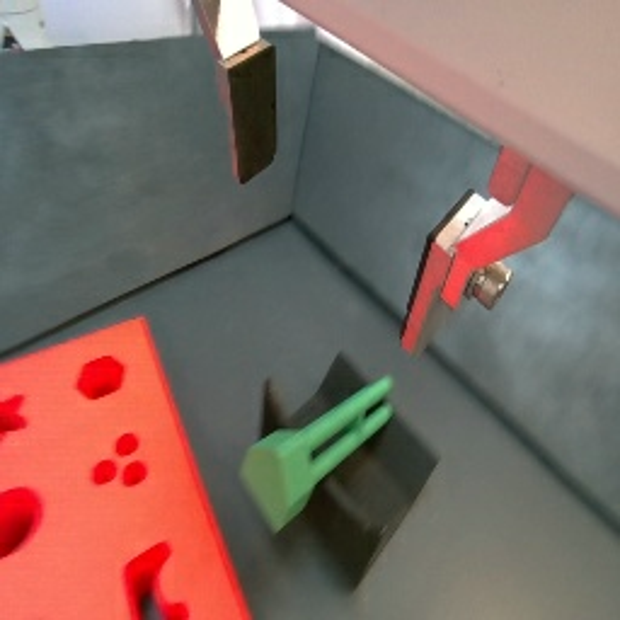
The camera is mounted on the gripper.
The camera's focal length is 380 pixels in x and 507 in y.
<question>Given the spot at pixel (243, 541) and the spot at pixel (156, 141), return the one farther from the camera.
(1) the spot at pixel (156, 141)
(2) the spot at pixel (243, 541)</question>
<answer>1</answer>
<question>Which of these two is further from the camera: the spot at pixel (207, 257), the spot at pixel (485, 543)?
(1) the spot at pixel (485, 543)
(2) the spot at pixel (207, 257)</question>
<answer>2</answer>
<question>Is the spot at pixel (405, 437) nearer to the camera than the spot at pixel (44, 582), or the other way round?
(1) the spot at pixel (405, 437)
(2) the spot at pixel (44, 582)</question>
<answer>2</answer>
